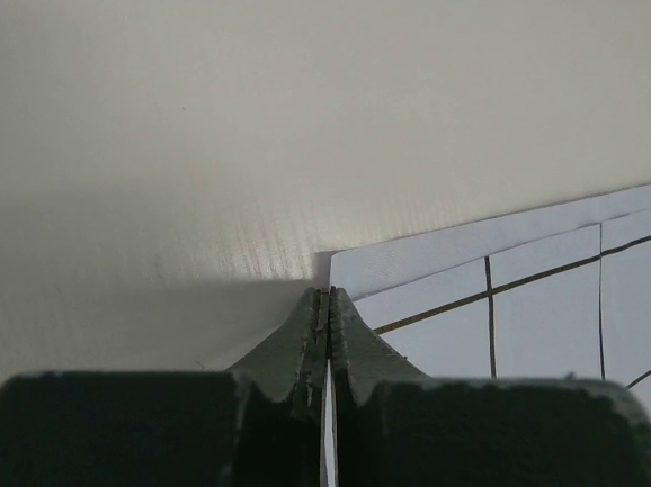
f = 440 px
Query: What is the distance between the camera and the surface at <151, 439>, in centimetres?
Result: 3.0 centimetres, roughly.
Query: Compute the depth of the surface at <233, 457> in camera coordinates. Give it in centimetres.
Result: The depth is 3.1 centimetres.
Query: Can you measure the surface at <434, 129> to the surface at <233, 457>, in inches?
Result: approx 6.5 inches
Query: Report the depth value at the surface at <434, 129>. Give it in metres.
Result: 0.177 metres, roughly.
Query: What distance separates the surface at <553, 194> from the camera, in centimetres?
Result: Roughly 21.4 centimetres from the viewpoint.
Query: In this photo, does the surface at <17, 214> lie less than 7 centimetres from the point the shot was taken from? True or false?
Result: False
